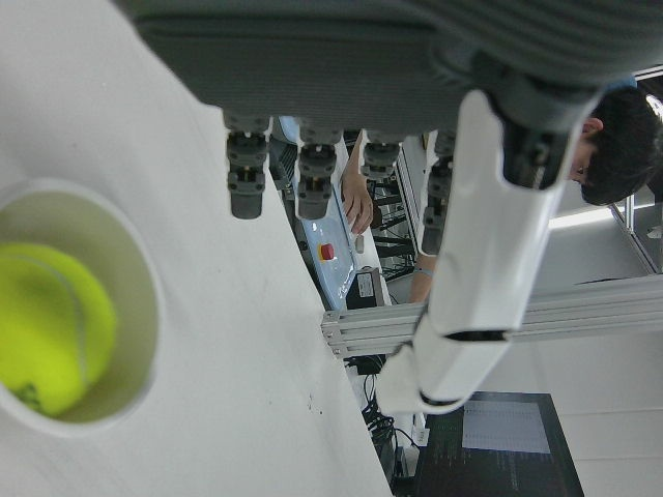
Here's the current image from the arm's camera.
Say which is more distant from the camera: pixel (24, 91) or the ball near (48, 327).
pixel (24, 91)
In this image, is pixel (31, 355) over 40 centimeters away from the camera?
no
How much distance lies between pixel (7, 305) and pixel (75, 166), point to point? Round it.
12 centimeters
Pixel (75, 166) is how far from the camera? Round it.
30 centimeters
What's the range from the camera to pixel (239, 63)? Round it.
9 centimeters
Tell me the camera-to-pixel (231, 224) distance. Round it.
47 centimeters
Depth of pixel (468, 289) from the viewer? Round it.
10 centimeters
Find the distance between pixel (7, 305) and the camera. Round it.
21 centimeters
